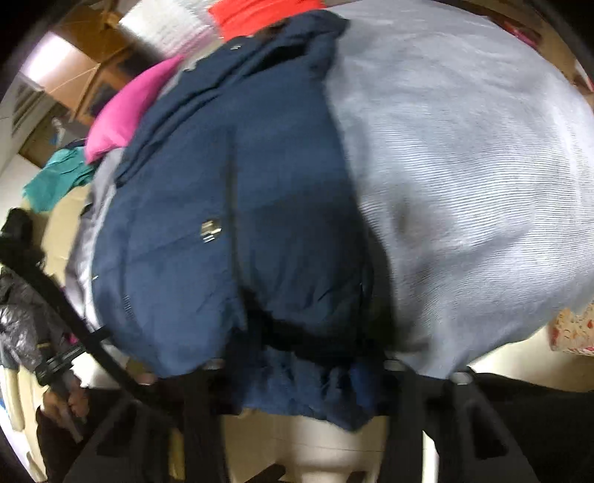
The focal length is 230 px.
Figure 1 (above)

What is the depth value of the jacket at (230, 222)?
11.6 cm
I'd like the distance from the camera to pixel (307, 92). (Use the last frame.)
11.8 cm
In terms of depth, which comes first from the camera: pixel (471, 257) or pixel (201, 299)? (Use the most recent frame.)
pixel (471, 257)
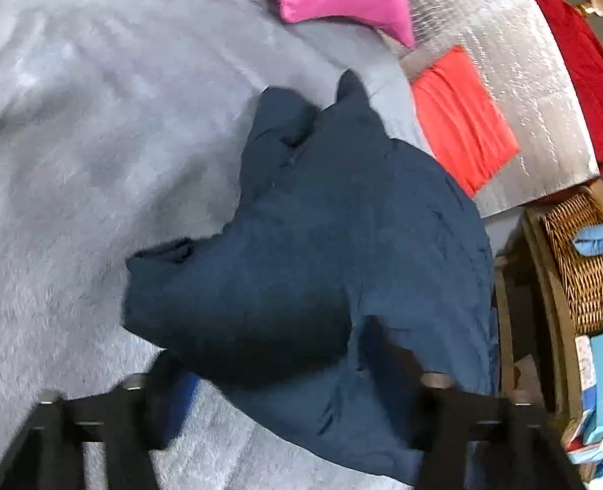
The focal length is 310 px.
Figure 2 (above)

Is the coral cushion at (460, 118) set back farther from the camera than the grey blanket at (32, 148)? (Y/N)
Y
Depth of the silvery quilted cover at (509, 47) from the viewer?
64.2 cm
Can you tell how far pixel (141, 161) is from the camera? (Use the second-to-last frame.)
27.2 cm
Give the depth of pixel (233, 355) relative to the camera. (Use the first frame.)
8.2 cm
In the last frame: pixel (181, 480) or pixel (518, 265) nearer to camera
pixel (181, 480)
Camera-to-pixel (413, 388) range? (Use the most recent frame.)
7.6 cm
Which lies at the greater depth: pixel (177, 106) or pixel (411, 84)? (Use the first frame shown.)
pixel (177, 106)
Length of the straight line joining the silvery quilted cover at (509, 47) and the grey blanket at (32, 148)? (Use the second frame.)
110.9 cm
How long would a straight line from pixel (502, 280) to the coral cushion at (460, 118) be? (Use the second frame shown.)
71.9 cm
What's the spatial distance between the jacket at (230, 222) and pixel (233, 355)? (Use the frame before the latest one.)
6.8 cm
